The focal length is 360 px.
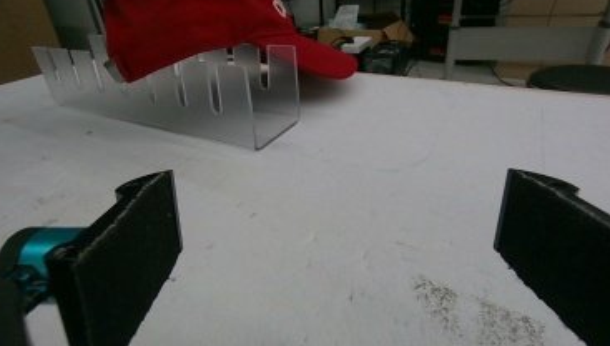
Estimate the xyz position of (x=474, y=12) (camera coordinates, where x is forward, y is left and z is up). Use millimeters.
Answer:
(2356, -1103, 1046)

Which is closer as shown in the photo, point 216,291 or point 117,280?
point 117,280

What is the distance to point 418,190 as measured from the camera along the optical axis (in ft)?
0.740

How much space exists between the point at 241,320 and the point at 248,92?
159 mm

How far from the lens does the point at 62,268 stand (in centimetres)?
5.6

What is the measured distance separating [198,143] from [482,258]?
0.740 ft

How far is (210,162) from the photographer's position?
0.274 m

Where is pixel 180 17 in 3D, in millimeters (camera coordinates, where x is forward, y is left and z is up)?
(277, 97, 121)

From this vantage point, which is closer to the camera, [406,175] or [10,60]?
[406,175]

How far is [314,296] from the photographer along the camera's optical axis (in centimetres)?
16.2

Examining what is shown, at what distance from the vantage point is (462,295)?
0.517 ft

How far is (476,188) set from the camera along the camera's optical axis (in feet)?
0.731

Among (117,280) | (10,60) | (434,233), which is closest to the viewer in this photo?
(117,280)

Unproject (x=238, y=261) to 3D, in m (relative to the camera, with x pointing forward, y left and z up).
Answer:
(0.183, 0.034, -0.045)

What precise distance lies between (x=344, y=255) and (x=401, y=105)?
20.5 cm

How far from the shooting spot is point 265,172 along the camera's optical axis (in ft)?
0.841

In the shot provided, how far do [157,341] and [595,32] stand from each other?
1.979 m

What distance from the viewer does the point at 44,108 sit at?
1.339 ft

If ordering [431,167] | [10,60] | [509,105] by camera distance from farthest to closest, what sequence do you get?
[10,60], [509,105], [431,167]

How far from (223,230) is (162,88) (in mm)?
161

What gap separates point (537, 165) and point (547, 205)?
189 millimetres

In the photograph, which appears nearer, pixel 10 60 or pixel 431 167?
pixel 431 167

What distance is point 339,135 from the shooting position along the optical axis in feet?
0.981
